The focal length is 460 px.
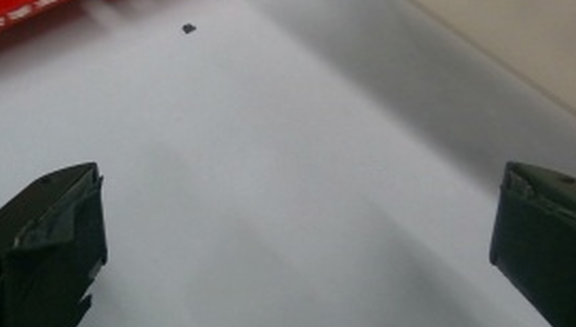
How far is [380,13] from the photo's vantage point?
0.553 feet

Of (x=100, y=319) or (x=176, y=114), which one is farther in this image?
(x=176, y=114)

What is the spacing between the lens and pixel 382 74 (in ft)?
0.513

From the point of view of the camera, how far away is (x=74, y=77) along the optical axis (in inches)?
5.99

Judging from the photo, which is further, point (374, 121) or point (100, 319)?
point (374, 121)

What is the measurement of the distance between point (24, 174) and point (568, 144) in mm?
168

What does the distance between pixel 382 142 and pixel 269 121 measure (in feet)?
0.119

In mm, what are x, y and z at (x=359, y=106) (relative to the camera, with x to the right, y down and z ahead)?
(23, -19, 151)

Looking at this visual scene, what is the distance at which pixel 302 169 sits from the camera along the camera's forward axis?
0.140 meters

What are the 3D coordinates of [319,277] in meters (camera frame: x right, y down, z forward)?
(0.008, 0.031, 0.125)

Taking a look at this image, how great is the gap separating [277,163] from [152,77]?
5.3 cm

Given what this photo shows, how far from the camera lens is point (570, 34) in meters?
0.125

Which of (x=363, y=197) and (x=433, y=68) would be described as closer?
(x=363, y=197)

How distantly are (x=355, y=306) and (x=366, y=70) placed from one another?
0.256ft

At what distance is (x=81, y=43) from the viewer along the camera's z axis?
0.522 ft

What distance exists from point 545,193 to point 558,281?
0.015 metres

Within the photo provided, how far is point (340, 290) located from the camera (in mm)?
124

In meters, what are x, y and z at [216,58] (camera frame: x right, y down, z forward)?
(-0.025, -0.037, 0.158)

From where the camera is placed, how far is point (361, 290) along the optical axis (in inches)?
4.90

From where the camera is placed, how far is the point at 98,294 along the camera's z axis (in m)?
0.121

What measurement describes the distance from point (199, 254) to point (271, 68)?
6.7 cm
